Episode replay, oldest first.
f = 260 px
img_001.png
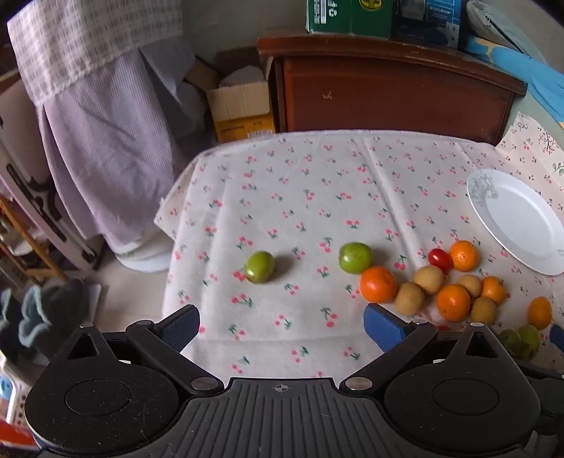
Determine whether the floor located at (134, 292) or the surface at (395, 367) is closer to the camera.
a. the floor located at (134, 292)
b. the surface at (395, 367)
b. the surface at (395, 367)
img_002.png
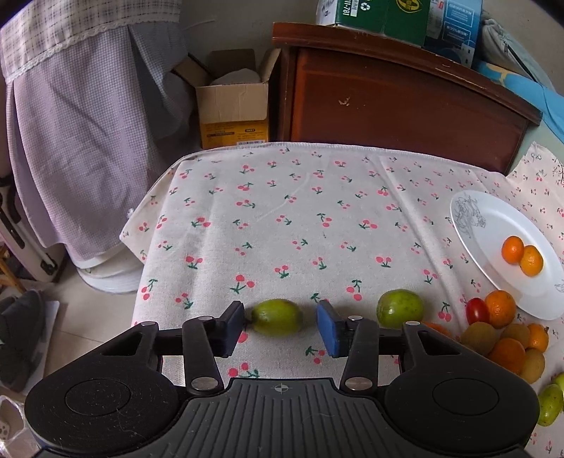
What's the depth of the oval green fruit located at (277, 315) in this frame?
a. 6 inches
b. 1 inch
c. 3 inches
a. 6 inches
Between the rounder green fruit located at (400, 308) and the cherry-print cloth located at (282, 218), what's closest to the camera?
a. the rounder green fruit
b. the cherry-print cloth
a. the rounder green fruit
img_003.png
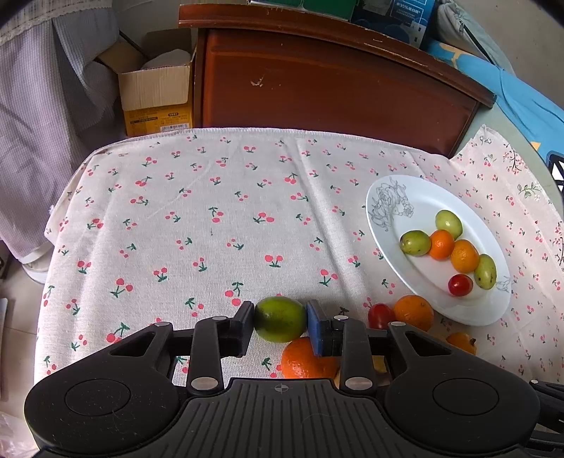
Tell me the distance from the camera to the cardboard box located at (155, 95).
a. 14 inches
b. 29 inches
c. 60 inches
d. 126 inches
a. 14 inches
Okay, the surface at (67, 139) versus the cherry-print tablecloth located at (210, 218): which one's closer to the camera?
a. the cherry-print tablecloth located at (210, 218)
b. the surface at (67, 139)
a. the cherry-print tablecloth located at (210, 218)
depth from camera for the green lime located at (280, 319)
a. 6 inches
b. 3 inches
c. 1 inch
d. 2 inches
a. 6 inches
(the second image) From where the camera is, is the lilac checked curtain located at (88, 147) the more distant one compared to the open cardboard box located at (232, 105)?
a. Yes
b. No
b. No
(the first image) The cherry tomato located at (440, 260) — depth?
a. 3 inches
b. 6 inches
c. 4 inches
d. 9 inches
d. 9 inches
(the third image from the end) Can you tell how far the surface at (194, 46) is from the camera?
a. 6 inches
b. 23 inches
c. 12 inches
b. 23 inches
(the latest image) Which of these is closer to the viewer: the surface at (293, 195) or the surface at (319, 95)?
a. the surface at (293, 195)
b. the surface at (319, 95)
a. the surface at (293, 195)
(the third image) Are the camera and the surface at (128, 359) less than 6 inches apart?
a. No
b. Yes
b. Yes
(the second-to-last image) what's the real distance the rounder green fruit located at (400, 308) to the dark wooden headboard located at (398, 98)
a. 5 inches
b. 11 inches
b. 11 inches
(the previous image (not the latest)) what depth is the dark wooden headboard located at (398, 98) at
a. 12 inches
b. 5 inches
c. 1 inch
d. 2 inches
a. 12 inches
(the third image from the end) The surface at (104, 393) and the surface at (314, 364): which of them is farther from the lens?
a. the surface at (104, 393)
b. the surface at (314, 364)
b. the surface at (314, 364)
